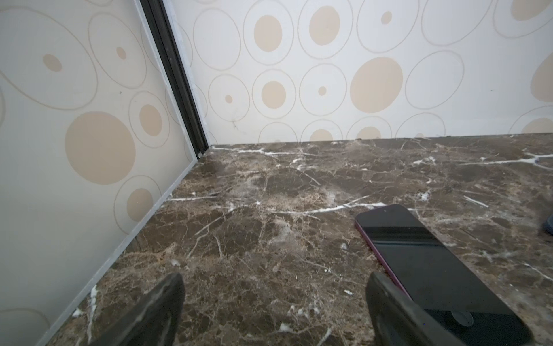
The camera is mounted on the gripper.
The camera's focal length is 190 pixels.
- What's the depth of pixel (132,245) in this frame? [cm] Leave out the unit.
= 27.0
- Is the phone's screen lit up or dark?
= The phone's screen is dark.
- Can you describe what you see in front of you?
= A phone with a dark screen and a reddish edge lies on a brown marble-patterned surface with white veins, with pale walls covered in beige circles behind it.
- Under 30 cm from the camera, the red-edged phone at (431,263)?
= Yes
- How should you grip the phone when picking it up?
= Gently by its side edges, without pressing the screen.
- If I drew a straight line from pixel (81,164) to the red-edged phone at (431,263), how long would it be? [cm] Leave out the unit.
= 45.0
